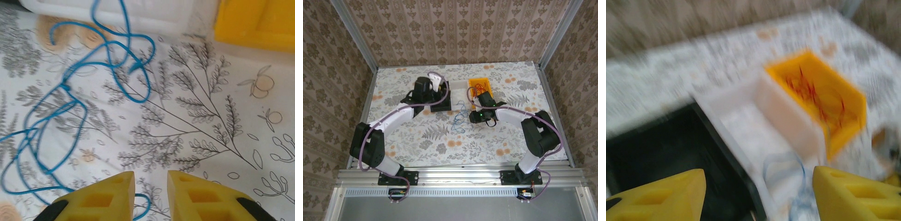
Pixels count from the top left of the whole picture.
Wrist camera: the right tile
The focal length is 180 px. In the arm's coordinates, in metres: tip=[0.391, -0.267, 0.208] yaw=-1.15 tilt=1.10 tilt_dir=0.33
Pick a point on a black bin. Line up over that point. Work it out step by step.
Black bin: at (666, 147)
Going straight down, the gripper lands at: (734, 217)
Error right in the picture ~ -0.111 m
Error up in the picture ~ 0.090 m
Picture right, in the arm's axes = (cos(yaw), sin(yaw)) = (cos(-1.15), sin(-1.15)) = (0.408, -0.913)
Picture up, in the arm's axes = (-sin(yaw), cos(yaw)) = (0.913, 0.408)
Move = error right * picture right + error up * picture up = -0.111 * (0.408, -0.913) + 0.090 * (0.913, 0.408) = (0.037, 0.138) m
Goal = tip + move = (0.391, -0.267) + (0.037, 0.138) = (0.428, -0.129) m
Length of the move = sqrt(0.037**2 + 0.138**2) = 0.143 m
Already lined up (within 0.02 m)? 0.143 >= 0.02, so no
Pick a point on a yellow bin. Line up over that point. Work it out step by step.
Yellow bin: at (848, 119)
Going straight down, the gripper lands at: (734, 217)
Error right in the picture ~ 0.201 m
Error up in the picture ~ 0.159 m
Picture right, in the arm's axes = (cos(yaw), sin(yaw)) = (cos(-1.15), sin(-1.15)) = (0.408, -0.913)
Picture up, in the arm's axes = (-sin(yaw), cos(yaw)) = (0.913, 0.408)
Move = error right * picture right + error up * picture up = 0.201 * (0.408, -0.913) + 0.159 * (0.913, 0.408) = (0.227, -0.119) m
Goal = tip + move = (0.391, -0.267) + (0.227, -0.119) = (0.618, -0.386) m
Length of the move = sqrt(0.227**2 + (-0.119)**2) = 0.256 m
Already lined up (within 0.02 m)? 0.256 >= 0.02, so no
